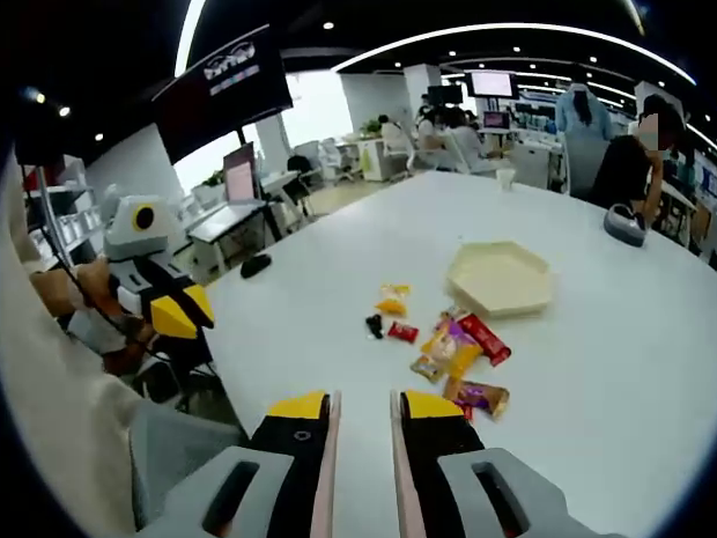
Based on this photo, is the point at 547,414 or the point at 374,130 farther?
the point at 374,130

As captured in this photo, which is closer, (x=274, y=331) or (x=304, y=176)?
(x=274, y=331)

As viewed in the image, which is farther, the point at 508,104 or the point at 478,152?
the point at 508,104

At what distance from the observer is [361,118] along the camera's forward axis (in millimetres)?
4996

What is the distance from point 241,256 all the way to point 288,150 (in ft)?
9.293

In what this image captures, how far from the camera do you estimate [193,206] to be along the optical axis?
1.986 m

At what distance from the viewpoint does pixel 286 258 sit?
26.20 inches

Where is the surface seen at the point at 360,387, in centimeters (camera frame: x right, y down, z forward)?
(0.2, 16.0, 30.5)

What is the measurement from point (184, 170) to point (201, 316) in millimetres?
4588

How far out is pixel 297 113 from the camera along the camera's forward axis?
167.35 inches

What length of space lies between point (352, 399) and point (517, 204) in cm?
77.4

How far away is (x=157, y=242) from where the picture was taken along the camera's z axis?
201 millimetres

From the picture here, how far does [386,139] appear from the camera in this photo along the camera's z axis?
10.899ft

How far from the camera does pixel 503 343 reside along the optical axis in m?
0.304

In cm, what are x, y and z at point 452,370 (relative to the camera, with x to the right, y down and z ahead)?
(12.3, 13.3, 28.4)

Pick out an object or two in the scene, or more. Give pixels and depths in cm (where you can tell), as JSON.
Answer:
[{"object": "white table", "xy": [616, 375]}, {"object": "white cup", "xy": [505, 178], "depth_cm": 75.6}, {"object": "beige hexagonal container", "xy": [499, 279], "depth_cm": 40.9}]

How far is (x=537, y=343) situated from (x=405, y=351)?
20.7 centimetres

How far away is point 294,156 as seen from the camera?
2424 millimetres
